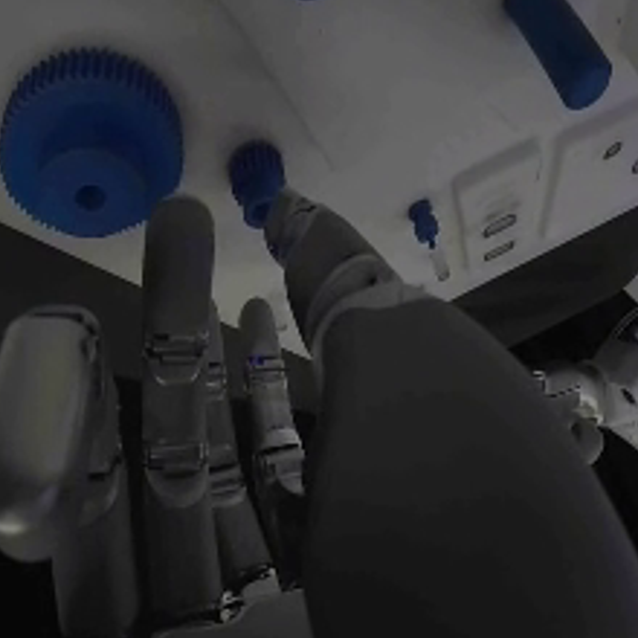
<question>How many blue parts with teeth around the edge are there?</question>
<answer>There are two blue toothed parts.</answer>
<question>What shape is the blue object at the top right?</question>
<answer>A rounded cylinder</answer>
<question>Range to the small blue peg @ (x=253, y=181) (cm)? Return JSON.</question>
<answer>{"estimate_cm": 14.7}</answer>
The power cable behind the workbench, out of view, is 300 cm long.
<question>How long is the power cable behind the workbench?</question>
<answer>The power cable is 300 cm long.</answer>
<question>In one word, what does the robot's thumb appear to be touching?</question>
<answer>Gear</answer>
